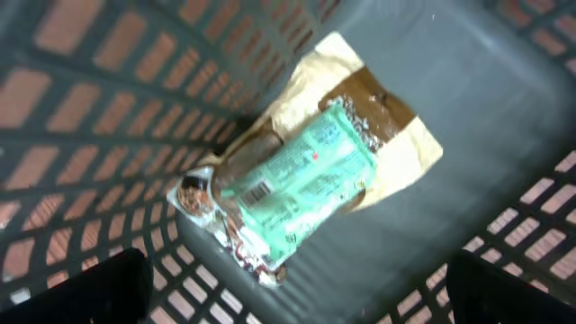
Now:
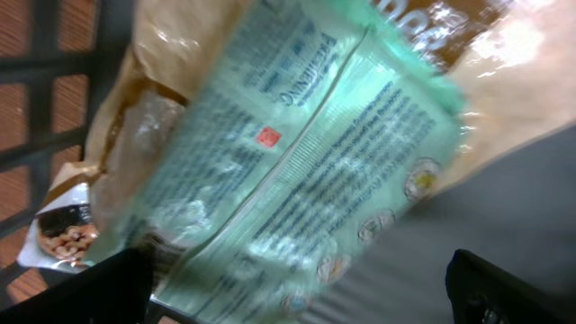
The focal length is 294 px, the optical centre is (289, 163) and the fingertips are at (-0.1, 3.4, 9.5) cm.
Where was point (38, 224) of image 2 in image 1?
[182, 180]
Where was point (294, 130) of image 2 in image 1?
[325, 155]
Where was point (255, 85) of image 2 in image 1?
[315, 139]
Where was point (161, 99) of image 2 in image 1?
[278, 137]
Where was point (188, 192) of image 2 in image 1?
[285, 167]
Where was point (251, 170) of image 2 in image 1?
[308, 165]
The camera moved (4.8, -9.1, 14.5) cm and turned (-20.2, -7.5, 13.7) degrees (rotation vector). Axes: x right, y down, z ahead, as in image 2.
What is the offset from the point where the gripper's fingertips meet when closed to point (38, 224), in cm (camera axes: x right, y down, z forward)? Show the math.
In image 1: (182, 180)
Lens distortion: small
Without the rotation = (182, 180) rotated by (20.2, 7.5, -13.7) degrees = (216, 97)
Shift in x = 216 - 38 = 178 px
Pixels from centre = 216 - 289 = -73 px
Depth = (focal length * move right - pixels from centre * move ahead) / shift = (294 * 4.8 - (-73) * 14.5) / 178 = (1411.2 - (-1058.5)) / 178 = 2469.7 / 178 = 13.9 cm
Right of the camera: about -12.1 cm
Down from the camera: about 3.0 cm
Offset = (right, down, depth) - fingertips = (-12.1, 3.0, 13.9) - (-0.1, 3.4, 9.5) = (-12.0, -0.4, 4.4) cm
Between the fingers? no
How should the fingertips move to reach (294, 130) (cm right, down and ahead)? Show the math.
In image 1: (325, 155)
Lens distortion: small
Without the rotation = (325, 155) rotated by (20.2, 7.5, -13.7) degrees = (353, 30)
Shift in y = 30 - 130 = -100 px
Pixels from centre = 30 - 163 = -133 px
Depth = (focal length * move down - pixels from centre * move ahead) / shift = (294 * (-9.1) - (-133) * 14.5) / (-100) = (-2675.4 - (-1928.5)) / (-100) = -746.9 / (-100) = 7.5 cm
Right of the camera = (x - centre x) * depth / focal length = (294 - 289) * 7.5 / 294 = 0.1 cm
Down from the camera = (y - centre y) * depth / focal length = (130 - 163) * 7.5 / 294 = -0.8 cm
Offset = (right, down, depth) - fingertips = (0.1, -0.8, 7.5) - (-0.1, 3.4, 9.5) = (0.2, -4.2, -2.0) cm
Between the fingers? no
